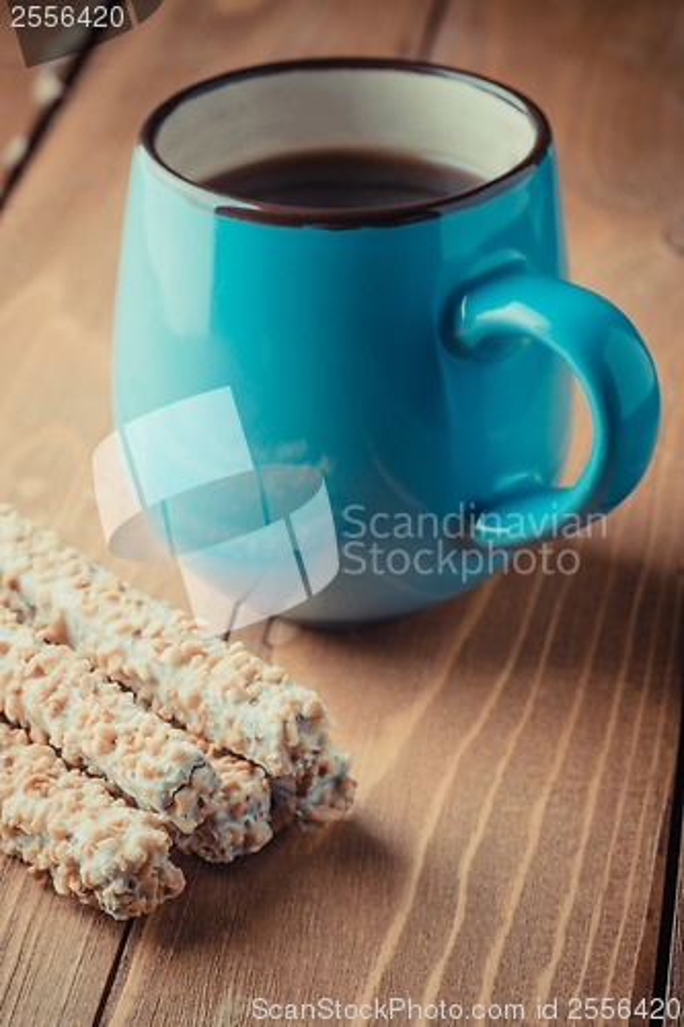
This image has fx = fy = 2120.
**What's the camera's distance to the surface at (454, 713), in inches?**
approximately 17.7 inches

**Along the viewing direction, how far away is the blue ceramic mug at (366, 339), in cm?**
approximately 42.4 centimetres

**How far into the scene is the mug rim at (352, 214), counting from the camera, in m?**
approximately 0.414 metres

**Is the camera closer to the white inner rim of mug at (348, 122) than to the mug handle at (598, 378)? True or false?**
false

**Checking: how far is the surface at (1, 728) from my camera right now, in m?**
approximately 0.413 metres

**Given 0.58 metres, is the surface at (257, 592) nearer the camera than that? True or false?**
true

